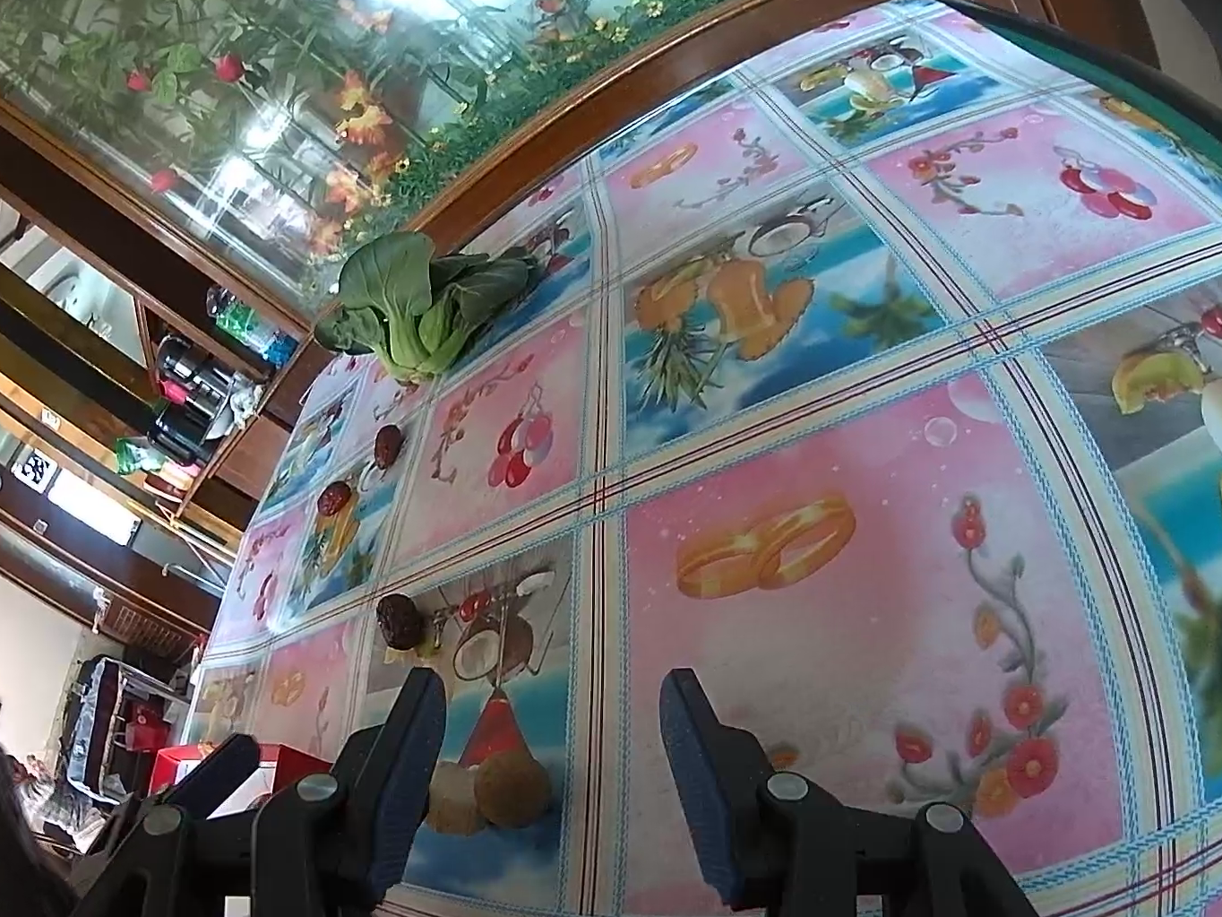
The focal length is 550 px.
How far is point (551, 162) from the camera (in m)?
0.93
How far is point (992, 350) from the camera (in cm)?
11.5
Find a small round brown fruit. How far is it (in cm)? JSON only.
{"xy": [511, 786], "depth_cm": 14.0}
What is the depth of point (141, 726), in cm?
301.9
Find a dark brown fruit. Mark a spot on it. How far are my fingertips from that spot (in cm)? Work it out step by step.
Where the fingertips would meet: pixel (557, 689), depth ≈ 12.9 cm
Dark brown fruit: pixel (401, 620), depth ≈ 22.4 cm
Forward = object depth − fingertip depth = 22.4 − 12.9 = 9.5 cm
Right of the fingertips ≈ -6.4 cm
Down from the fingertips ≈ -0.2 cm
Straight-line distance = √(forward² + right² + down²) = √(9.5² + (-6.4)² + (-0.2)²) = 11.5 cm
